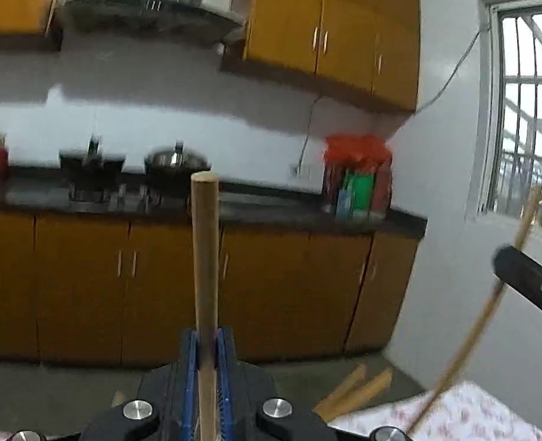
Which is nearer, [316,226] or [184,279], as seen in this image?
[184,279]

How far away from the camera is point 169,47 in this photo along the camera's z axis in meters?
1.790

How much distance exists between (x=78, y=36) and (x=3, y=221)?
1102 millimetres

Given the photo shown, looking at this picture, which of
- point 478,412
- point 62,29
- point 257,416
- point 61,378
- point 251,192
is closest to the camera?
point 257,416

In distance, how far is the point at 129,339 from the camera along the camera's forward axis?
4.713 feet

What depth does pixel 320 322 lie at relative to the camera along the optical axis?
72.35 inches

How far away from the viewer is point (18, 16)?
1.118 m

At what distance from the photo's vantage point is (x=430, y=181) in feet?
6.519

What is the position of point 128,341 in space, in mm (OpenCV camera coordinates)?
(-613, 526, 1435)

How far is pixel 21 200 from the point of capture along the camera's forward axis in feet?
3.876

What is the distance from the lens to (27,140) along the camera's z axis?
1.562 m

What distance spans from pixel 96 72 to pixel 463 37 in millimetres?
2062

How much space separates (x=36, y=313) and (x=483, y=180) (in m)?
2.259

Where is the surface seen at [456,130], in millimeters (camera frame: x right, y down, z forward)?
(1056, -510, 1808)

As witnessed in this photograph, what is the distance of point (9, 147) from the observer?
1.522 metres

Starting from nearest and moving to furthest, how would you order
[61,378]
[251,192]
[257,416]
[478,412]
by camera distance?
[257,416] → [478,412] → [61,378] → [251,192]

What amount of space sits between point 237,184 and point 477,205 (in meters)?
1.367

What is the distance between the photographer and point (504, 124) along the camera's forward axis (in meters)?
1.678

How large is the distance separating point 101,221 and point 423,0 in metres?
2.340

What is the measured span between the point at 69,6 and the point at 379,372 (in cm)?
243.9

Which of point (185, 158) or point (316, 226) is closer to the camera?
point (185, 158)

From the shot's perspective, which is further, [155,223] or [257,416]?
[155,223]

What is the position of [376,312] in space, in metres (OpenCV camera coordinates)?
(0.624, 0.512, 1.998)
